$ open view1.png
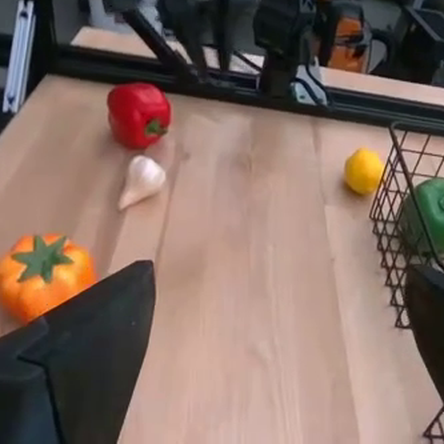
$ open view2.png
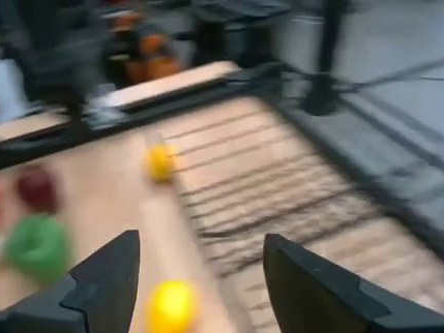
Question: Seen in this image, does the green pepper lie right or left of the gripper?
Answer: left

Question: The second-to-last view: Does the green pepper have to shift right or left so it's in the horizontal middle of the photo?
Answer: left

